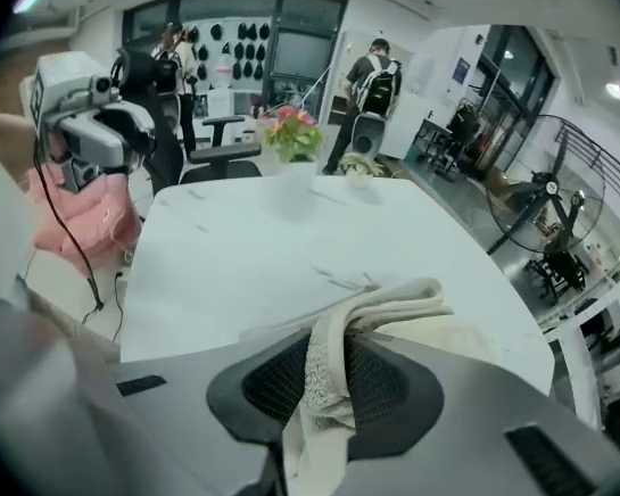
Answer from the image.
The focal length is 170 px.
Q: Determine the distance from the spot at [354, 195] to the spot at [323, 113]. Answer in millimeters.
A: The distance of the spot at [354, 195] from the spot at [323, 113] is about 2607 millimeters.
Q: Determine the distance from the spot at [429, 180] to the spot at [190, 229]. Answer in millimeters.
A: The distance of the spot at [429, 180] from the spot at [190, 229] is about 2826 millimeters.
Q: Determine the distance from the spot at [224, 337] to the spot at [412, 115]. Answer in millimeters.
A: The distance of the spot at [224, 337] from the spot at [412, 115] is about 3100 millimeters.
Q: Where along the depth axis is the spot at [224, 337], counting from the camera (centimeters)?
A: The depth of the spot at [224, 337] is 15.0 centimeters.
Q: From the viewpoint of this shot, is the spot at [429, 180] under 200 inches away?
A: Yep.
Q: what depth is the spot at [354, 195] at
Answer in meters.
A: From the lens, the spot at [354, 195] is about 0.365 meters away.
